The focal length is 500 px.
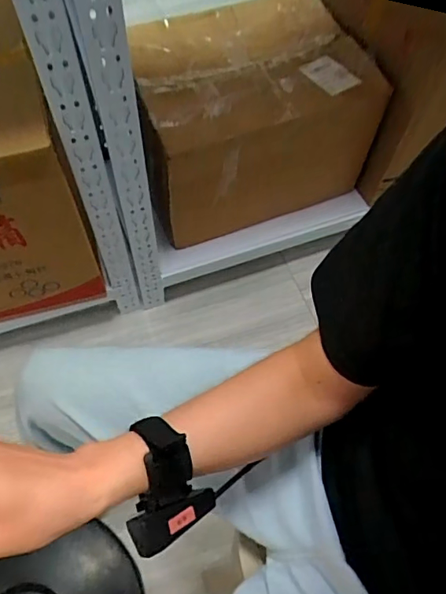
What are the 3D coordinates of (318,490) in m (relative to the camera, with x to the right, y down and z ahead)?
(0.093, 0.189, 0.486)

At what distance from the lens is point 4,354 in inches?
45.38

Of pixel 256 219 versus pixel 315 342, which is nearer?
pixel 315 342

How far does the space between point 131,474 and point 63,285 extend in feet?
2.270

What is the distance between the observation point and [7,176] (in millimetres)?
686

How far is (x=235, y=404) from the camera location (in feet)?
1.364

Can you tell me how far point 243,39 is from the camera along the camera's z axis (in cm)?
95.5

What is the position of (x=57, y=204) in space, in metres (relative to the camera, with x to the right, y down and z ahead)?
(-0.259, -0.145, 0.772)

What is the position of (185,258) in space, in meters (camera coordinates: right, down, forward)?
(-0.085, -0.087, 1.109)

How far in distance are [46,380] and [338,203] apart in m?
0.844

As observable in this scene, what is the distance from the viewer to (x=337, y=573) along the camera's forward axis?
452 millimetres

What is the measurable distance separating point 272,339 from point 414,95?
1.915 feet

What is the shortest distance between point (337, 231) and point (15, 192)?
75.8 centimetres

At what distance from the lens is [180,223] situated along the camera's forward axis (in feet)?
3.648

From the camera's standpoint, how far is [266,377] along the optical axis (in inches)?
16.72

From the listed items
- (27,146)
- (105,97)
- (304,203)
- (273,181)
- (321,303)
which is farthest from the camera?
(304,203)

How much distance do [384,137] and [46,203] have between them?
681mm

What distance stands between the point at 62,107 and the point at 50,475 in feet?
1.598

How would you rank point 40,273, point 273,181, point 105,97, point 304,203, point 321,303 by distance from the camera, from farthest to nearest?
point 304,203, point 273,181, point 40,273, point 105,97, point 321,303

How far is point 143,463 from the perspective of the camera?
1.226 feet

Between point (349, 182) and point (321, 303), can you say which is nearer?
point (321, 303)

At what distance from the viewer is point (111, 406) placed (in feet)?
1.906

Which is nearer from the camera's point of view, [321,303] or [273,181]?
[321,303]
